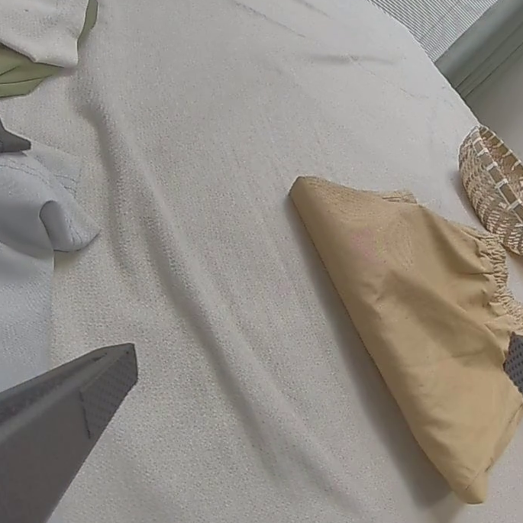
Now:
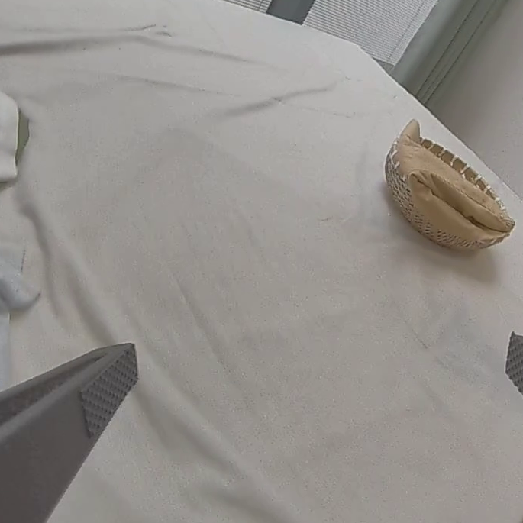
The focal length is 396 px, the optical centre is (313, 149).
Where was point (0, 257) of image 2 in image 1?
[48, 168]
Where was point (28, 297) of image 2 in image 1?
[84, 235]
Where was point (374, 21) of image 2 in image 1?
[428, 8]
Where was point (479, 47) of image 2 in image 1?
[521, 59]
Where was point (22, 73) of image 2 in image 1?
out of view
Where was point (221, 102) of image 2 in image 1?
[302, 45]
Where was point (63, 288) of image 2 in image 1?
[133, 230]
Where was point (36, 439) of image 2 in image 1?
on the gripper
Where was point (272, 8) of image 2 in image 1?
out of view
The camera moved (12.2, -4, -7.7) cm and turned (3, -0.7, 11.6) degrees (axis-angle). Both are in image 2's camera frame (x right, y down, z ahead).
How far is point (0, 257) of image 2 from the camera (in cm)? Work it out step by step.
Same point in image 1: (48, 168)
Lens distortion: too large to triangulate
Depth: about 26.8 cm
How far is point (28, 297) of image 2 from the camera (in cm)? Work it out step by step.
Same point in image 1: (84, 235)
Lens distortion: too large to triangulate
Depth: about 26.4 cm
